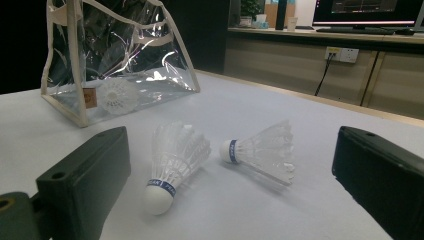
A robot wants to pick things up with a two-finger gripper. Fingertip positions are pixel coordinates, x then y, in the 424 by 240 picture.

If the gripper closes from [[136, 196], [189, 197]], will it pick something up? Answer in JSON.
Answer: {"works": true}

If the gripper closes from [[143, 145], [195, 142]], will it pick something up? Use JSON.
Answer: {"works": false, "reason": "slips"}

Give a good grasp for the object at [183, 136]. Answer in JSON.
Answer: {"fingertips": [[139, 151], [223, 154]]}

